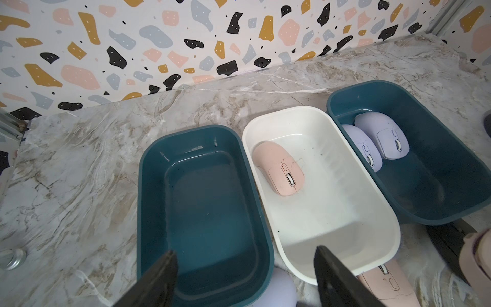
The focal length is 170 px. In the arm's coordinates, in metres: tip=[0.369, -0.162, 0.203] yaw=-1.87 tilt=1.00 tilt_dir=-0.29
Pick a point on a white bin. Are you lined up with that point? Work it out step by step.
White bin: pixel (338, 214)
Where the gripper would land if it went straight down: (244, 264)
Offset right in the picture ≈ 0.157 m
Offset up in the picture ≈ 0.067 m
Picture right, in the arm's axes = (cos(yaw), sin(yaw)) = (cos(-1.87), sin(-1.87)) = (-0.295, -0.956)
Picture up, in the arm's axes = (-sin(yaw), cos(yaw)) = (0.956, -0.295)
Move = offset right × picture right + offset up × picture up = 0.157 × (-0.295, -0.956) + 0.067 × (0.956, -0.295) = (0.018, -0.170) m
Goal = tip + move = (0.369, -0.162) + (0.018, -0.170) = (0.387, -0.332) m
Length of the move = √(0.018² + (-0.170)²) = 0.171 m
Lined up (within 0.02 m)? 0.171 ≥ 0.02, so no
